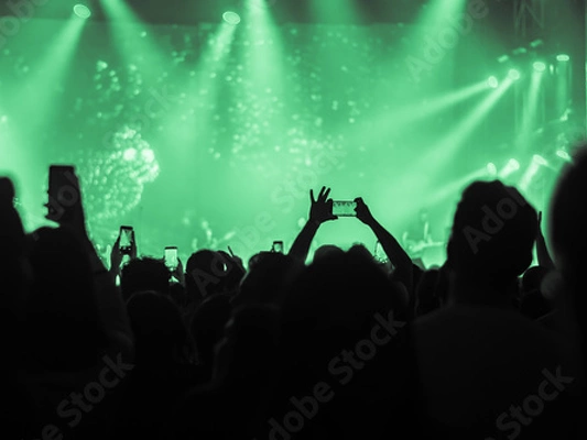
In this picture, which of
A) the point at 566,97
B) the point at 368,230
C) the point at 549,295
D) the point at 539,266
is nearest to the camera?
the point at 549,295

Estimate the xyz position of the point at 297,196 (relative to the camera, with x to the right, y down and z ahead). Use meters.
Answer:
(0.10, -0.52, 16.58)

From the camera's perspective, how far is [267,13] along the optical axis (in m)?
14.8

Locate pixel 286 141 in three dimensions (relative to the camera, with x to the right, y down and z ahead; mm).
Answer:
(-147, -1748, 16718)

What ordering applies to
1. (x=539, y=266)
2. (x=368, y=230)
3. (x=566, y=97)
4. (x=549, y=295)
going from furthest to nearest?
1. (x=368, y=230)
2. (x=566, y=97)
3. (x=539, y=266)
4. (x=549, y=295)

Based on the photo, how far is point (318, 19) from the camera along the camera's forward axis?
14.1m

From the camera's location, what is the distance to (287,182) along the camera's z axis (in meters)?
16.6

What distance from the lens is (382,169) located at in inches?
660

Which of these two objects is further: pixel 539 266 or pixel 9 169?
pixel 9 169

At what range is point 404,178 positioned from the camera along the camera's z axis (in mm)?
16618

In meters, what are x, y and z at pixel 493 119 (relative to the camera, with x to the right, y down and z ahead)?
(4.02, -2.02, 15.13)

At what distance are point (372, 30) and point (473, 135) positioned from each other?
3255mm

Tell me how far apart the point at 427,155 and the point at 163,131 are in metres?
5.81

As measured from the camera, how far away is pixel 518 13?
1320 centimetres

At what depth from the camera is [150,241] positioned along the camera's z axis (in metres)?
16.5

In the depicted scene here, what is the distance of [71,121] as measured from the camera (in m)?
16.3

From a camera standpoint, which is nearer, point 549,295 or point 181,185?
point 549,295

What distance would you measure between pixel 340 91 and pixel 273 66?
1590mm

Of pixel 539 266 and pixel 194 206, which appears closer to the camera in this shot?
pixel 539 266

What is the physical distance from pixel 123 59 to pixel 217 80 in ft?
6.71

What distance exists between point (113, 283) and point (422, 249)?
41.9 ft

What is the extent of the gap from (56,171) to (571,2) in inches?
452

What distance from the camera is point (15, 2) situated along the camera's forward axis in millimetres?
12986
